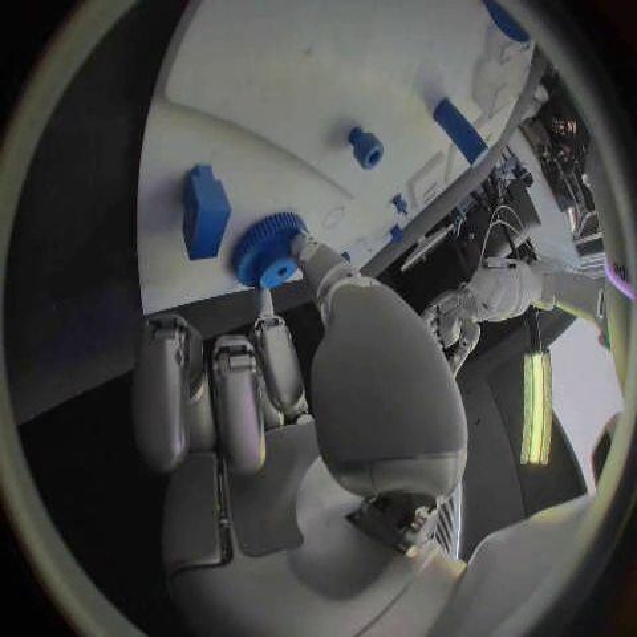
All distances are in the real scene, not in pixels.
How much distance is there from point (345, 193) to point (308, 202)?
0.036 m

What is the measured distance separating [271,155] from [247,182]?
0.016 metres

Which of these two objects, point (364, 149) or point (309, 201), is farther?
point (309, 201)

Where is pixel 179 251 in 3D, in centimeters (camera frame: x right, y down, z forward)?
(-7.4, -2.9, 8.0)

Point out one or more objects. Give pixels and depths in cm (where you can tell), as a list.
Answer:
- blue block (206, 210): 4.9 cm
- board (291, 78)
- gear (266, 252): 11.2 cm

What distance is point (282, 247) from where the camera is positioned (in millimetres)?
113

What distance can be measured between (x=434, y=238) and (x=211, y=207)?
169.6cm

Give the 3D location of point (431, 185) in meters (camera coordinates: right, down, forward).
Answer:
(0.165, -0.148, 0.191)

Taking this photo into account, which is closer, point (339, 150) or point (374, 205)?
point (339, 150)

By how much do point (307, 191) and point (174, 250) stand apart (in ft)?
0.282

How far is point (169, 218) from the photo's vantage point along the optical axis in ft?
0.202

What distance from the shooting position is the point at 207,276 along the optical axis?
114 mm

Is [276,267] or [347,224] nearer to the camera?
[276,267]

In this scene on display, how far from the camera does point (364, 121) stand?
7.1cm

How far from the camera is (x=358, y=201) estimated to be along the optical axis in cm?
15.3

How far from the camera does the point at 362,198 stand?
0.152 m

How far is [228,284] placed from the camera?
14.0cm

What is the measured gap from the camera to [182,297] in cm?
11.1
